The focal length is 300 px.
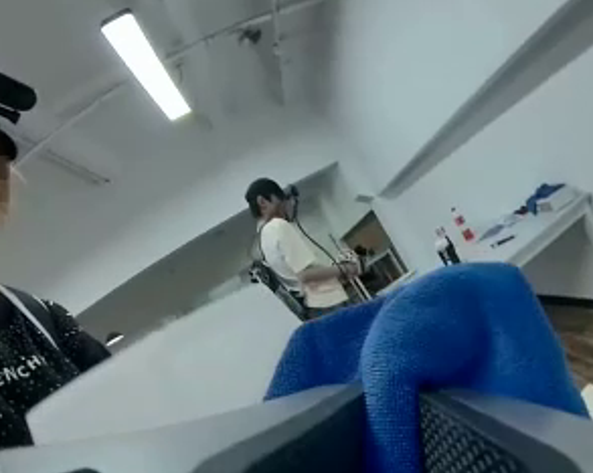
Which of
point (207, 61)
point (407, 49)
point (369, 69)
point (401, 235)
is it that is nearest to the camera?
point (407, 49)

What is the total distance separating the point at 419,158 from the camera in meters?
2.390

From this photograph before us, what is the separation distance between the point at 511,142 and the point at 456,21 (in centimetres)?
73.1

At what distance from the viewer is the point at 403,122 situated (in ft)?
7.235

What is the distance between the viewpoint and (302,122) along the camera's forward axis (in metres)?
4.014

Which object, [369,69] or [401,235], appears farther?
[401,235]

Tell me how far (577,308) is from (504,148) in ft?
3.914

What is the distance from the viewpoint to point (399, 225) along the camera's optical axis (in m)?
3.736

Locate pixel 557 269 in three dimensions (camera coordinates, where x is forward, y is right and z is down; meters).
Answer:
(1.471, 1.630, 0.218)

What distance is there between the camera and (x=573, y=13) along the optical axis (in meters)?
0.688

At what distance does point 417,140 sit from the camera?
2.151m

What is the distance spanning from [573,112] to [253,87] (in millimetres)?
3568

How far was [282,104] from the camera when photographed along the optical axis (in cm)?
402.8

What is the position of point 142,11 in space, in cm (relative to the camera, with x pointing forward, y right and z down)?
(193.8, -119.6, -157.4)

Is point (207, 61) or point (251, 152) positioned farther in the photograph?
point (251, 152)

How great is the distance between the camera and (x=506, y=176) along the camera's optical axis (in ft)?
5.118

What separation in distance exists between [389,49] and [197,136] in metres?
2.855

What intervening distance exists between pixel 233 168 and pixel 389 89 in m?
2.391

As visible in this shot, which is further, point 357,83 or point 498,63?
point 357,83

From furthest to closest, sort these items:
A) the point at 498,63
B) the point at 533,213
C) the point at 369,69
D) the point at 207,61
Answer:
the point at 207,61 → the point at 369,69 → the point at 533,213 → the point at 498,63

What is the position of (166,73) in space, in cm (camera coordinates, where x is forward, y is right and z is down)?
(219.6, -101.7, -119.1)

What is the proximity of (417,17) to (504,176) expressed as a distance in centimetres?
110.7

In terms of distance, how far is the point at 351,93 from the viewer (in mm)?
2815
